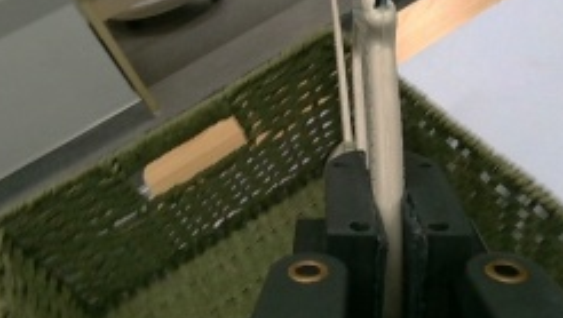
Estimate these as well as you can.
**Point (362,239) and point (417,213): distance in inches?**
0.5 in

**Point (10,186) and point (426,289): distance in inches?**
64.0 in

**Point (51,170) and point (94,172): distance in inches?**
52.1 in

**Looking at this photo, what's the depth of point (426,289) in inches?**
3.1 in

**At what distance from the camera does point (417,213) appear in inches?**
3.2 in

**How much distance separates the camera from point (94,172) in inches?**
12.8 in

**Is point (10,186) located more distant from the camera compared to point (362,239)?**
yes

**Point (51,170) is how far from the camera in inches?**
60.1 in

